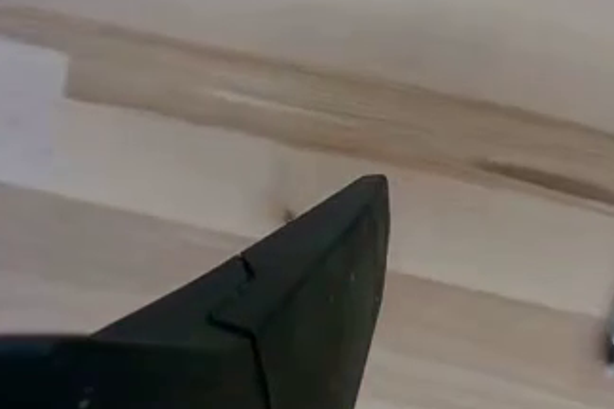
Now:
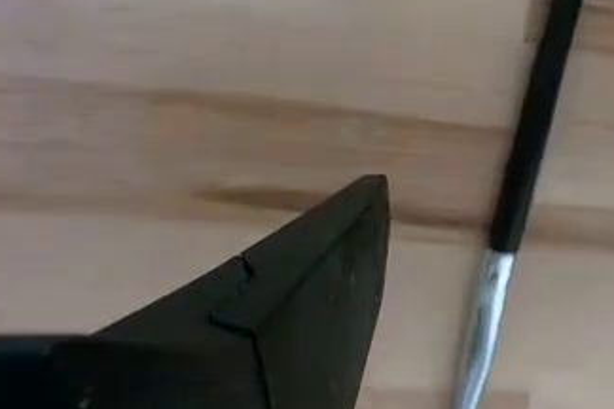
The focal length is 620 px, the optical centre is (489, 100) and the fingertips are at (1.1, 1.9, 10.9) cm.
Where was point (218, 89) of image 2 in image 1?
[502, 102]
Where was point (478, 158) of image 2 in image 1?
out of view
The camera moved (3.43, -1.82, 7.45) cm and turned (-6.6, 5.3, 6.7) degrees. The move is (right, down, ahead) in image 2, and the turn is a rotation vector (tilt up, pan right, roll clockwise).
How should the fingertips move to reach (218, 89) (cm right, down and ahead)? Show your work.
In image 1: (502, 102)
Lens distortion: small
Corrected for the turn = (502, 102) rotated by (6.6, -5.3, -6.7) degrees = (440, 32)
Disparity in x = 440 - 218 = 222 px
Pixels from centre = 440 - 489 = -49 px
Depth = (focal length × move right - pixels from centre × move ahead) / disparity = (620 × 3.43 - (-49) × 7.45) / 222 = (2126.6 - (-365.05)) / 222 = 2491.65 / 222 = 11.2 cm
Right of the camera = (x - centre x) × depth / focal length = (218 - 489) × 11.2 / 620 = -4.9 cm
Down from the camera = (y - centre y) × depth / focal length = (89 - 100) × 11.2 / 620 = -0.2 cm
Offset = (right, down, depth) - fingertips = (-4.9, -0.2, 11.2) - (1.1, 1.9, 10.9) = (-6.0, -2.1, 0.3) cm
Between the fingers? no
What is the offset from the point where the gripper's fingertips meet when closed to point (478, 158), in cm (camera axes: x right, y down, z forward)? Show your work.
In image 1: out of view, so can't triangulate
Depth ≈ 11.9 cm
Right of the camera = (x - centre x) × depth / focal length = (478 - 489) × 11.9 / 620 = -0.2 cm
Down from the camera = (y - centre y) × depth / focal length = (158 - 100) × 11.9 / 620 = 1.1 cm
Offset = (right, down, depth) - fingertips = (-0.2, 1.1, 11.9) - (1.1, 1.9, 10.9) = (-1.3, -0.8, 1.0) cm
Between the fingers? maybe
